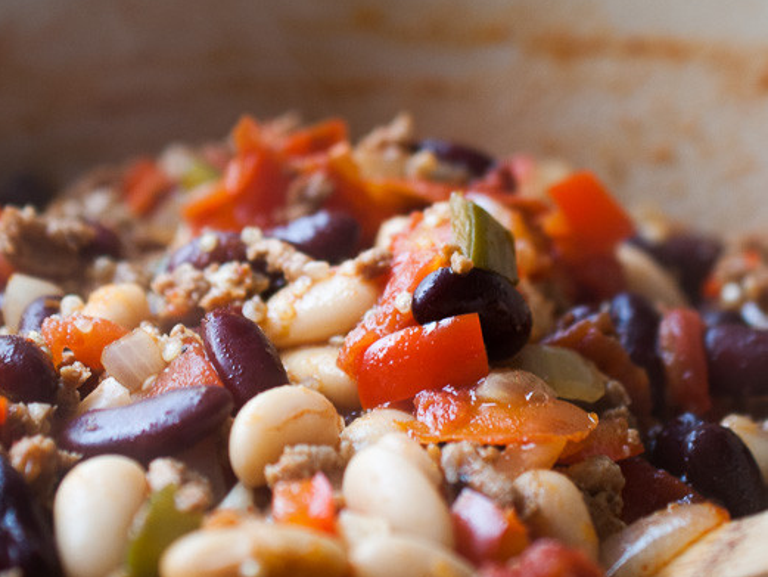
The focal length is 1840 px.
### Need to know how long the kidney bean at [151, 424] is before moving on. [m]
Approximately 0.017 m

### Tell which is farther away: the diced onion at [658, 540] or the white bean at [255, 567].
The diced onion

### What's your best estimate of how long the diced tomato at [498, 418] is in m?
Approximately 0.017 m

